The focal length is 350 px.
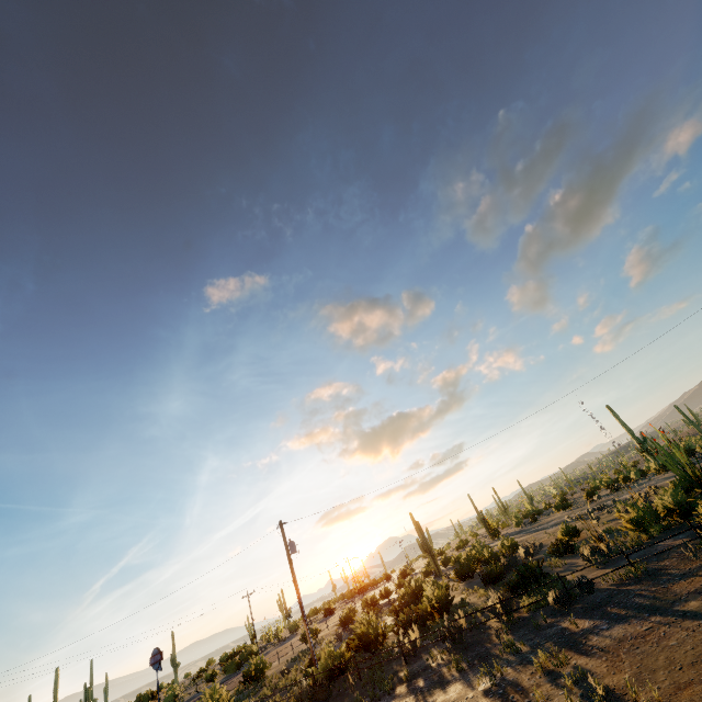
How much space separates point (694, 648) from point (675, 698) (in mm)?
1898

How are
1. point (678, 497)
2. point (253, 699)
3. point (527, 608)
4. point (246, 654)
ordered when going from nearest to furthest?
point (527, 608)
point (678, 497)
point (253, 699)
point (246, 654)

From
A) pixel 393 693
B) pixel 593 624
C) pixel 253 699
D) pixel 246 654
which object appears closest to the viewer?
pixel 593 624

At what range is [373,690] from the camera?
44.4 ft

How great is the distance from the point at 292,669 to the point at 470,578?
56.5ft

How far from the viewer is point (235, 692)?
2677 cm

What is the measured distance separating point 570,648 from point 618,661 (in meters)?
2.18

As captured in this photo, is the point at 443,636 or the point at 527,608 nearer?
the point at 527,608

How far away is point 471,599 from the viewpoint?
23359 millimetres

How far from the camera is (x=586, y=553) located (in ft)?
62.6

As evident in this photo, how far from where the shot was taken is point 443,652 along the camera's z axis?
1473cm

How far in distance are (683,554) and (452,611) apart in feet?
40.3

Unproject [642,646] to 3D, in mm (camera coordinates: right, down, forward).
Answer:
(7169, 7277, 8641)

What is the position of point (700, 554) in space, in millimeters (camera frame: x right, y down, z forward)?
(12962, 7550, 13023)

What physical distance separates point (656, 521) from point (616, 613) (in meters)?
10.2

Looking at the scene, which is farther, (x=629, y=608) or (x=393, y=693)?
(x=393, y=693)

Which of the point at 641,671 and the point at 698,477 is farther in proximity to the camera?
the point at 698,477

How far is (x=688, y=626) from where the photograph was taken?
8.56m

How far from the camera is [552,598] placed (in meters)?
14.2

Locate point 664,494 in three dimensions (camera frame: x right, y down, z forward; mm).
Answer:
(17983, 8220, 20156)

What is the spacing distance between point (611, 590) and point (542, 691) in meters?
7.09

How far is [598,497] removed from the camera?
51.0 m

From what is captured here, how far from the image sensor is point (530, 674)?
977 centimetres
